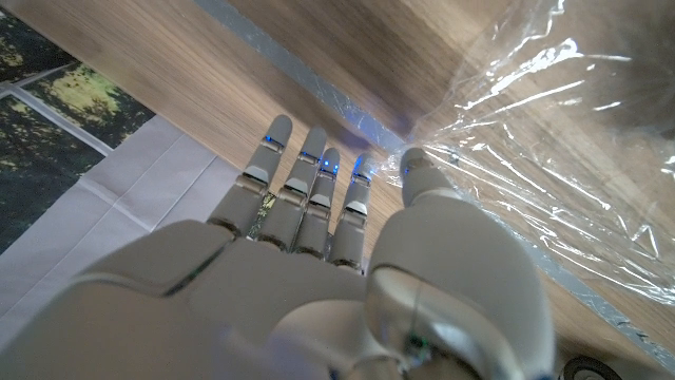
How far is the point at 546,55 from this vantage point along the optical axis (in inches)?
3.77

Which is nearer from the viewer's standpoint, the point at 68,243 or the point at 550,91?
the point at 550,91

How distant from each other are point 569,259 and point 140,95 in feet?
1.695

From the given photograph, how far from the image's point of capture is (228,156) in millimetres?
356

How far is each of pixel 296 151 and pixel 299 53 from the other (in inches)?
4.19

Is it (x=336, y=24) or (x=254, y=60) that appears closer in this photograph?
(x=336, y=24)

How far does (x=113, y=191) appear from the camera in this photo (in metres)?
0.318

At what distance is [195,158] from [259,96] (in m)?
0.225

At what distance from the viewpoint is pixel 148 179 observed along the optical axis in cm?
33.7

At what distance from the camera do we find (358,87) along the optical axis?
15.1 cm

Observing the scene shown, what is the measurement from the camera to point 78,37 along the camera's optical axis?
281mm

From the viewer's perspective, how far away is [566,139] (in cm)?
11.7

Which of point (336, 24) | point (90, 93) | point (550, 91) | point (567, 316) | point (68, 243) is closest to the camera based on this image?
point (550, 91)

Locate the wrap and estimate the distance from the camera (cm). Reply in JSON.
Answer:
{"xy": [528, 137], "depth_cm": 12.5}

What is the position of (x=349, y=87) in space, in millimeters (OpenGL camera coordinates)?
(5, 67, -154)

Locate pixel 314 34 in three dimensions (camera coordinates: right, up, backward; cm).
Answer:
(-1.6, 8.8, -13.6)

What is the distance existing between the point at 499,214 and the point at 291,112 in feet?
0.601

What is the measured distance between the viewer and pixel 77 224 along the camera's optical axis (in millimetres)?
298
